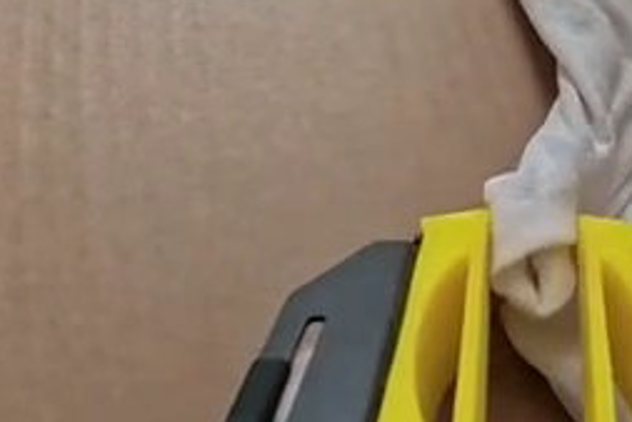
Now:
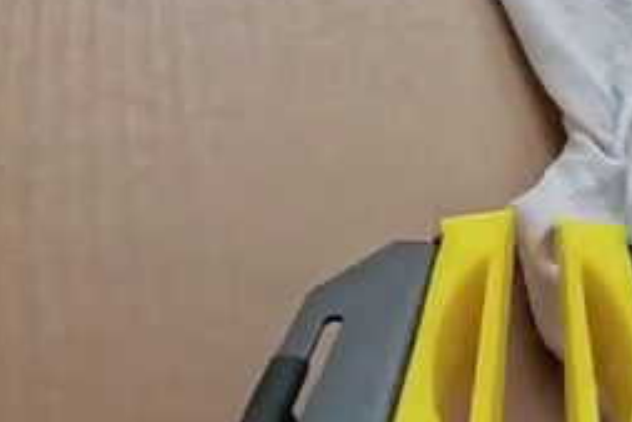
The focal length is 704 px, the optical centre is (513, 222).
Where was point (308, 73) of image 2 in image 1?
[229, 52]
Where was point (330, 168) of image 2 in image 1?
[251, 163]
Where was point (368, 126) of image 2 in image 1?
[299, 106]
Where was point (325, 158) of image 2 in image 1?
[245, 152]
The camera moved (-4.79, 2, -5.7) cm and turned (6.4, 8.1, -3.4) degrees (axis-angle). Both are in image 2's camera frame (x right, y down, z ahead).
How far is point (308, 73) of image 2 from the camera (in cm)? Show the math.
In image 1: (229, 52)
Lens distortion: too large to triangulate
Estimated depth ≈ 29.0 cm
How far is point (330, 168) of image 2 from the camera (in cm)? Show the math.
In image 1: (251, 163)
Lens distortion: too large to triangulate
Estimated depth ≈ 27.3 cm
